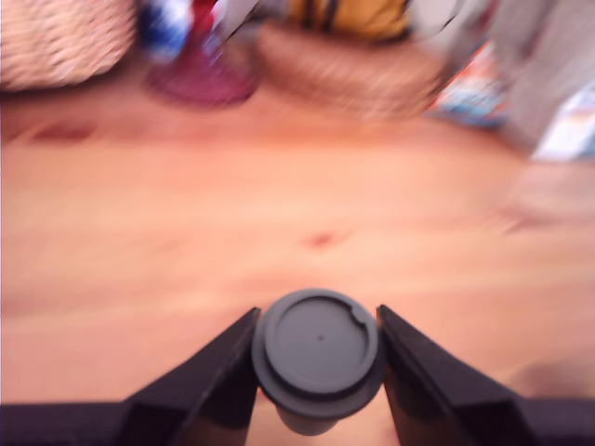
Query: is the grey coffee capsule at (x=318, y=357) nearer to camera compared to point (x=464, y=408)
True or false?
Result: False.
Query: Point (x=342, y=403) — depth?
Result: 9.2 cm.
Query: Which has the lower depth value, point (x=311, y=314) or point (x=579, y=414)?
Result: Point (x=579, y=414).
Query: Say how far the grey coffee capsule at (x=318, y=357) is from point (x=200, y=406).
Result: 2.9 cm.
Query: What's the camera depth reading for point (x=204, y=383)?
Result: 8.7 cm.
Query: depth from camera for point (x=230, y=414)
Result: 9.7 cm.
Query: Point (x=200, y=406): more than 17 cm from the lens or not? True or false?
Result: False.
